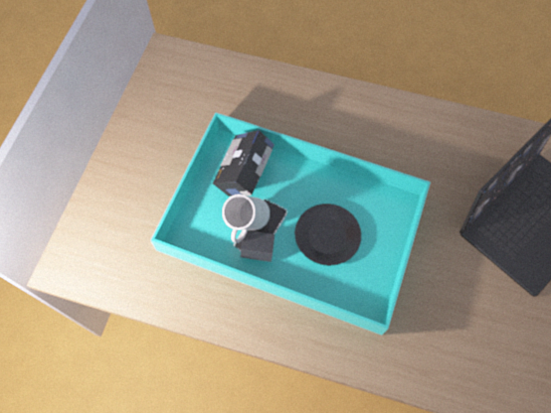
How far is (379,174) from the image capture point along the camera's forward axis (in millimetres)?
1409

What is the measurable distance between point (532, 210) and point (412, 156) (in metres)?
0.34

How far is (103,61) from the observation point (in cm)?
139.9

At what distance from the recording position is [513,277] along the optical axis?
1329mm

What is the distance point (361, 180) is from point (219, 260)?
1.451ft

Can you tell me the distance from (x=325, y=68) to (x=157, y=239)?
140.5cm

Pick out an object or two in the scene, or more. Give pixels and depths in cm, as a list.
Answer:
- plate [327,234]: 137.6 cm
- box [244,164]: 133.8 cm
- mug [243,214]: 134.8 cm

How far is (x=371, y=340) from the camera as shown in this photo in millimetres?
1274

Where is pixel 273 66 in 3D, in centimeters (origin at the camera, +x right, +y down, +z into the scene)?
(-0.8, -42.7, 160.6)

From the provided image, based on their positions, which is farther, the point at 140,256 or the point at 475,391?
the point at 140,256

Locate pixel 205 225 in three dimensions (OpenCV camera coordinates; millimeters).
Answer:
(-184, 51, 1387)

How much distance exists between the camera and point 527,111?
7.621 ft

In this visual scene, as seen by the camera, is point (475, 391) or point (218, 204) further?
point (218, 204)

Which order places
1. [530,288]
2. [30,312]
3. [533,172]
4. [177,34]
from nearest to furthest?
[530,288]
[533,172]
[30,312]
[177,34]

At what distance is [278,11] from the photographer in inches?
100.41

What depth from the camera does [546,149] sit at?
1.49 m

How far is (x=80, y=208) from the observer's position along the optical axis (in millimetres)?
1407

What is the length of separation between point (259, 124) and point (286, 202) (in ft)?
0.85
